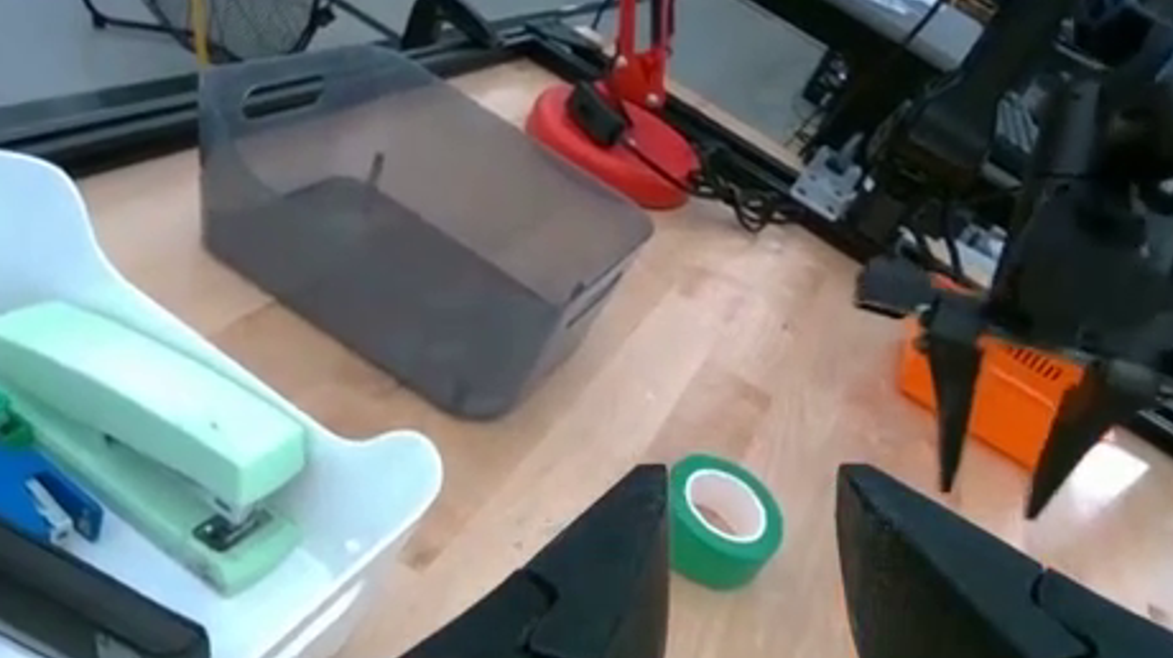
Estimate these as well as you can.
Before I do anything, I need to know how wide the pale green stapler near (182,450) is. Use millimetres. Approximately 56 mm.
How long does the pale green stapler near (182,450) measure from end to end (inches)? 4.7 in or so.
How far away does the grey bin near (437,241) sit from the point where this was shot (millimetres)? Roughly 481 mm from the viewpoint.
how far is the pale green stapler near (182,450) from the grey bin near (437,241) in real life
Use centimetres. They're about 24.6 cm apart.
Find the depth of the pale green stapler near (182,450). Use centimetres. It's roughly 25.4 cm from the lens.
